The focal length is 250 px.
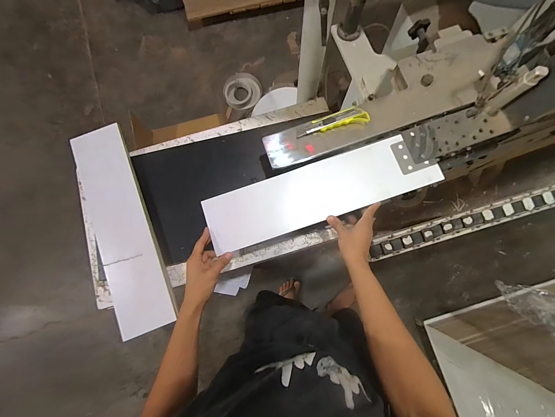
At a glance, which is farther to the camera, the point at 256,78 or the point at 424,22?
the point at 256,78

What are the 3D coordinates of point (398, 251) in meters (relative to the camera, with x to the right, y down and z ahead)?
(0.280, 0.100, 0.585)

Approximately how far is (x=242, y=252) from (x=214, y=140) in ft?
1.079

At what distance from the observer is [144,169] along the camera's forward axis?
71.9cm

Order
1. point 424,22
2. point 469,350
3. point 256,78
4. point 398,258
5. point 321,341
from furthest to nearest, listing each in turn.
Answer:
point 256,78
point 398,258
point 469,350
point 424,22
point 321,341

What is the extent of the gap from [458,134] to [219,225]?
1.881 feet

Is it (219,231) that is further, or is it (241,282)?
(241,282)

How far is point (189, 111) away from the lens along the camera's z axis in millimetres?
1714

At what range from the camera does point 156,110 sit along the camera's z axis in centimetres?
165.3

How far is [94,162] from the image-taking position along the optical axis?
737 millimetres

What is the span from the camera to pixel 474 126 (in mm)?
554

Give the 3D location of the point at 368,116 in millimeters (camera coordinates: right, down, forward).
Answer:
(217, -220, 601)

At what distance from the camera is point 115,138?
709mm

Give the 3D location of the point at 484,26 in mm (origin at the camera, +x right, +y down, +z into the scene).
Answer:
(810, -711, 984)

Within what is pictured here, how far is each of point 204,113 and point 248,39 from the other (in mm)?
584

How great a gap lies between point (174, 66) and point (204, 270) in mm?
1729

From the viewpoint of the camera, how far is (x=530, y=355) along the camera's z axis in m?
0.788

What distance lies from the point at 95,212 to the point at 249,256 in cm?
45.8

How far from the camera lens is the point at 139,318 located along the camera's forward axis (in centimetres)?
62.5

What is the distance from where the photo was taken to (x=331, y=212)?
0.603 metres

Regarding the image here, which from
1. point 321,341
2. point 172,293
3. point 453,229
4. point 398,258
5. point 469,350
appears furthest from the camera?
point 398,258

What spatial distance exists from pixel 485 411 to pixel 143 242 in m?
1.402

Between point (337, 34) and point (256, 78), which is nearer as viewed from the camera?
point (337, 34)
